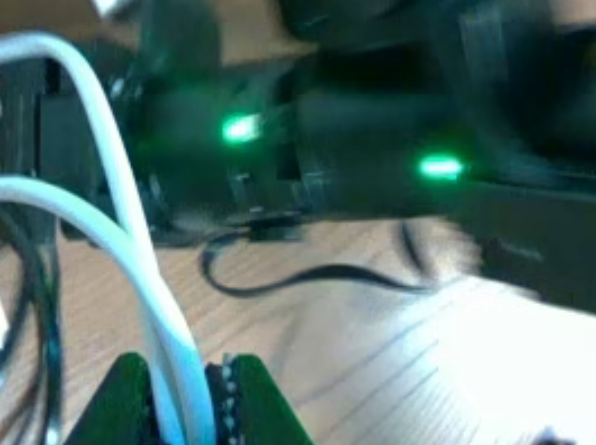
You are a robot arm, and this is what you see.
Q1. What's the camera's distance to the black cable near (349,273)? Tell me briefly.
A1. The black cable near (349,273) sits about 18 inches away.

